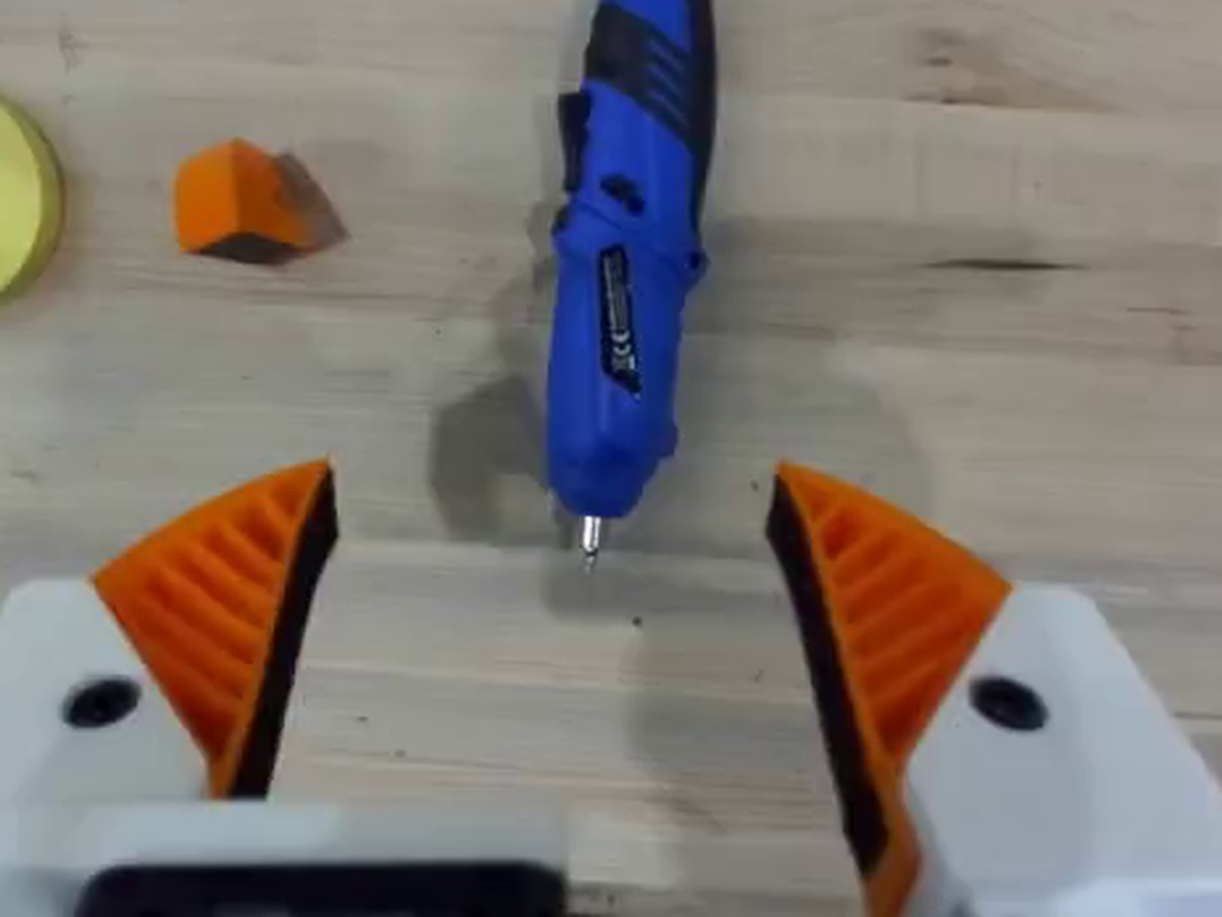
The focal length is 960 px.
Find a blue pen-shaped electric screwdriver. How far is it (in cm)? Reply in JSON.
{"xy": [636, 117], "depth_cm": 32.7}
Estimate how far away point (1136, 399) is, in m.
0.372
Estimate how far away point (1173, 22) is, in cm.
35.5
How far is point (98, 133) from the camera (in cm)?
37.0
